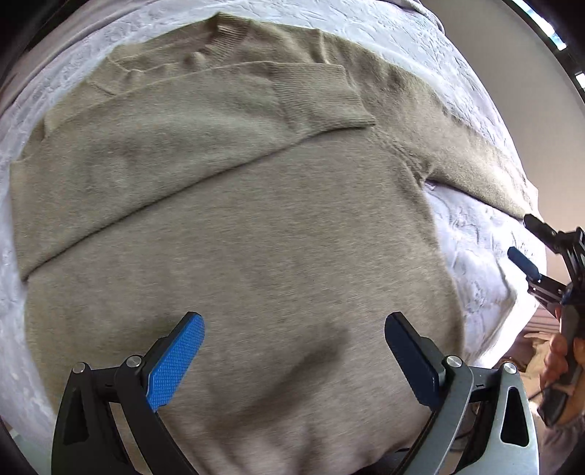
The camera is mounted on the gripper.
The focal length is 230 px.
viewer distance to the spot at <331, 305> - 13.3 cm
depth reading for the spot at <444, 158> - 17.9 cm
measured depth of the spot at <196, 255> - 12.8 cm
